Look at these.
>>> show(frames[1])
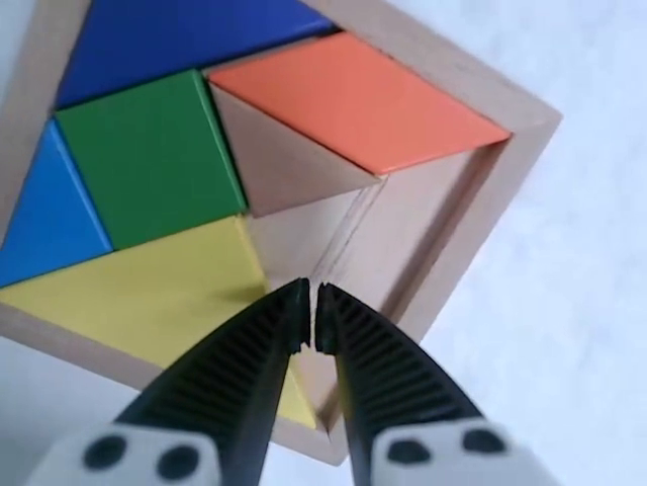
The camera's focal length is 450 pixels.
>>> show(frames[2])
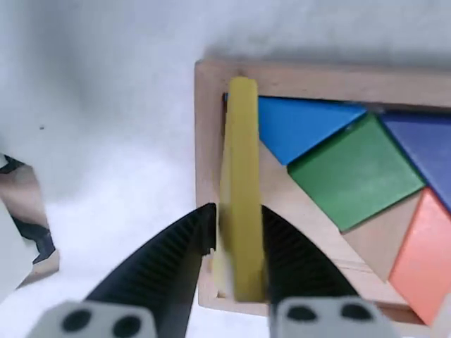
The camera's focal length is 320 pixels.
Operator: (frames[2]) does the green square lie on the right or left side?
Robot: right
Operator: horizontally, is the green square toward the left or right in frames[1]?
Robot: left
